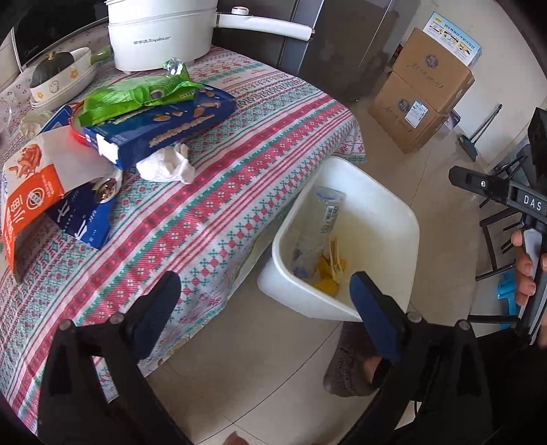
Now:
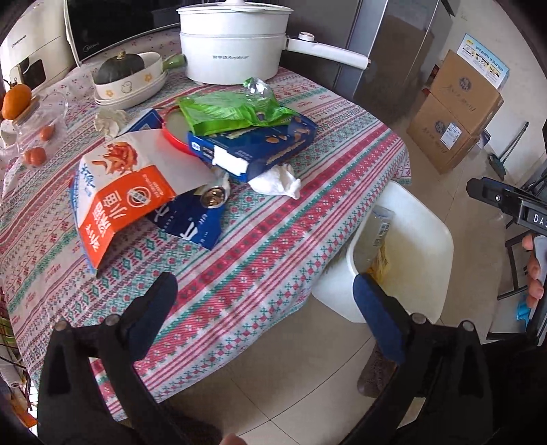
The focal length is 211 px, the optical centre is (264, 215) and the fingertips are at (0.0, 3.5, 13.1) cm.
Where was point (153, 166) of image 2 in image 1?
[52, 165]
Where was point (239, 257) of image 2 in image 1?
[126, 256]
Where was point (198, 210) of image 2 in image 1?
[91, 206]
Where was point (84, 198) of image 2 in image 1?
[2, 205]
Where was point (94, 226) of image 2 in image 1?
[7, 232]
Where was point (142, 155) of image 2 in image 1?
[45, 155]
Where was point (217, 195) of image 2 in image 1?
[108, 188]
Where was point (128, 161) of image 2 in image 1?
[33, 163]
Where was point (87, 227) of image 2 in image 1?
[5, 233]
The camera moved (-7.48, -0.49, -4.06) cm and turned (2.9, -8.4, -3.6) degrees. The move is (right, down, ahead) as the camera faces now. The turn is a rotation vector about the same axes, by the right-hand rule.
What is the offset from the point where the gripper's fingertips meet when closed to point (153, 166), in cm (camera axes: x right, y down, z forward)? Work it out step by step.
In image 1: (52, 165)
Lens distortion: too large to triangulate
Estimated depth ≈ 19.8 cm
Right of the camera ≈ -11.8 cm
Down from the camera ≈ -5.2 cm
From the fingertips = (right, down, depth) - fingertips = (-11.8, -5.2, 19.8) - (0.0, 3.5, 13.1) = (-11.8, -8.7, 6.7) cm
Is that point where the fingertips would close? no
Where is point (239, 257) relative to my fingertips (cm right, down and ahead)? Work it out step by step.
In image 1: (126, 256)
Lens distortion: too large to triangulate
Estimated depth ≈ 20.9 cm
Right of the camera = (x - centre x) × depth / focal length = (239 - 264) × 20.9 / 211 = -2.5 cm
Down from the camera = (y - centre y) × depth / focal length = (257 - 215) × 20.9 / 211 = 4.2 cm
From the fingertips = (right, down, depth) - fingertips = (-2.5, 4.2, 20.9) - (0.0, 3.5, 13.1) = (-2.5, 0.7, 7.8) cm
Is that point where the fingertips would close? no
